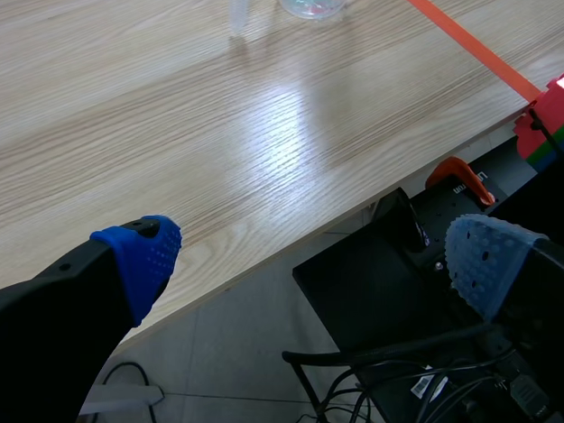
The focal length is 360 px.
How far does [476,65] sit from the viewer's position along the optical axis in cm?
33.8

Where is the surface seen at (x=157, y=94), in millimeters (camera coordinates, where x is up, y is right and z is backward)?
(106, -112, -320)

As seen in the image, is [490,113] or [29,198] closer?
[29,198]

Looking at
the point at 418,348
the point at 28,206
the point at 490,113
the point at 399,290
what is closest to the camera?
the point at 28,206

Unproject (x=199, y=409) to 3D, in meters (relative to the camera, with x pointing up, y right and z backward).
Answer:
(-0.511, -0.212, -0.902)

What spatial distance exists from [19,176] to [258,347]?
2.616 feet

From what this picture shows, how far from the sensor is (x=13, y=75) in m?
0.330

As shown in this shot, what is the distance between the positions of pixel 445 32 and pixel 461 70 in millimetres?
53

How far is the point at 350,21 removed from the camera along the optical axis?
36.4cm

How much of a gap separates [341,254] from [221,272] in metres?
0.284

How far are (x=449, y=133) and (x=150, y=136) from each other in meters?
0.255

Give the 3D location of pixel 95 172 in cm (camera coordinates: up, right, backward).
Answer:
(3.1, -14.9, -28.4)

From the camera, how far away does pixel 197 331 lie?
977 mm

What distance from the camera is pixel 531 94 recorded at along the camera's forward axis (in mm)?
323

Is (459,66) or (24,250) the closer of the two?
(24,250)

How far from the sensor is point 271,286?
1.027 m

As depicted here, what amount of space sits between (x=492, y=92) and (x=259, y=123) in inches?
8.51

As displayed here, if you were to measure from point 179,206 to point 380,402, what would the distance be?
0.353 metres

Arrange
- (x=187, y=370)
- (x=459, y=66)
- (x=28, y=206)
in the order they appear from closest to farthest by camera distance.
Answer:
(x=28, y=206) < (x=459, y=66) < (x=187, y=370)

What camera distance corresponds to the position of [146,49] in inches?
13.61

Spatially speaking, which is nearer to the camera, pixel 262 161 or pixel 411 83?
pixel 262 161

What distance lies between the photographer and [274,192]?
277mm

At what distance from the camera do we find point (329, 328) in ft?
1.539
